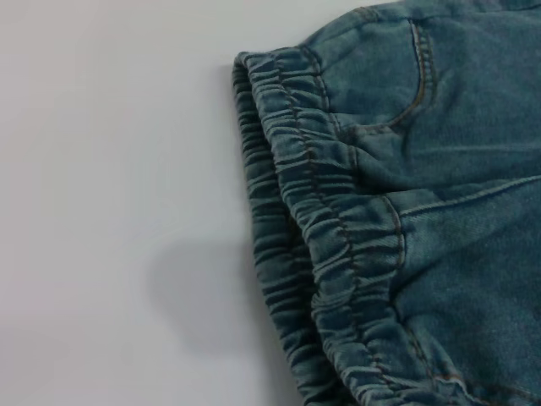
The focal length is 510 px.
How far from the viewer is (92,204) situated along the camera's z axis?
9.31 inches

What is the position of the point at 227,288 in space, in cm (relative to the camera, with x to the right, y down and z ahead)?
(-1.6, 3.6, 22.4)

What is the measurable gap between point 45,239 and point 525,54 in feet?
0.913

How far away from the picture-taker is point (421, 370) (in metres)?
0.209

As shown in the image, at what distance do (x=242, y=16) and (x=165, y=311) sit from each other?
0.179 meters

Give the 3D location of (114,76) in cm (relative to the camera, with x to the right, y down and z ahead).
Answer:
(-7.9, -6.8, 27.2)

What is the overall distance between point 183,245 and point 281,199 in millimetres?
50

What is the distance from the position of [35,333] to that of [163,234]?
0.212 ft

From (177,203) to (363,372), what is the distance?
110mm

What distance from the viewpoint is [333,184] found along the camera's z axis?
23.2 centimetres

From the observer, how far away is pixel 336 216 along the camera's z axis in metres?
0.222

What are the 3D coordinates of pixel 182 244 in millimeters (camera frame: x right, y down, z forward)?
(-37, 18, 231)

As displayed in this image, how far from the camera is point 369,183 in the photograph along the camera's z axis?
0.238 m

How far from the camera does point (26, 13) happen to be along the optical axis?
0.288 meters

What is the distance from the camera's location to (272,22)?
30.2cm

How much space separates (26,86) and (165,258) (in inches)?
4.70

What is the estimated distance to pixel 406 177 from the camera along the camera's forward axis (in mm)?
244

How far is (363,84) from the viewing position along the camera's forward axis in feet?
0.888
